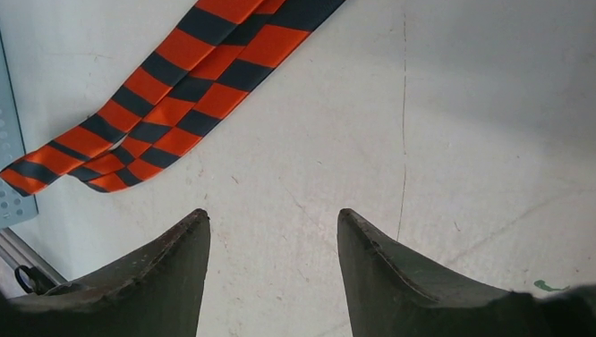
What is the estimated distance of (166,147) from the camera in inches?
11.82

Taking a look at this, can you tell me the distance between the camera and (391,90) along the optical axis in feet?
0.638

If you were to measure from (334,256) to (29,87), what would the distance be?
1.407 feet

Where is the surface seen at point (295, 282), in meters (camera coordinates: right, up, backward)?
(-0.002, -0.077, -0.260)

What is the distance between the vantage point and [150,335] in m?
0.078

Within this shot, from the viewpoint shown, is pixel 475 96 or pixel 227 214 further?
pixel 227 214

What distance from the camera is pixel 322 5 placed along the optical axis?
0.658ft

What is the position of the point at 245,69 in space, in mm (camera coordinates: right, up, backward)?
(-33, 62, -240)

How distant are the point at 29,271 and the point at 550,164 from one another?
0.651 meters

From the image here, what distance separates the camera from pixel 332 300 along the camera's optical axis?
24.5 cm

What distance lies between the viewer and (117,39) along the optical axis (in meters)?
0.317

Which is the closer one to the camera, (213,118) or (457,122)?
(457,122)

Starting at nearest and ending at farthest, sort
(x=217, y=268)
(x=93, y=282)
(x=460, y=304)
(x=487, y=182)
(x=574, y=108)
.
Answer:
(x=460, y=304) < (x=93, y=282) < (x=574, y=108) < (x=487, y=182) < (x=217, y=268)

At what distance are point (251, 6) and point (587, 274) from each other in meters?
0.207

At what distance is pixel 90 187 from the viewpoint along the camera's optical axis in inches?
14.76

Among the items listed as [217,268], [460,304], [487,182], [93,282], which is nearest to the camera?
[460,304]

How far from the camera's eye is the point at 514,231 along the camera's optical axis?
177 millimetres

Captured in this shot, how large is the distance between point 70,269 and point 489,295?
0.549m

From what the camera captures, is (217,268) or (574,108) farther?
(217,268)

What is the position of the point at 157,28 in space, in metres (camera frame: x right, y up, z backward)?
(-0.107, 0.106, -0.285)

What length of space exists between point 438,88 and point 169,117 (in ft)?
0.642

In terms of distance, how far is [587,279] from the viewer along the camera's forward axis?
16.5 centimetres
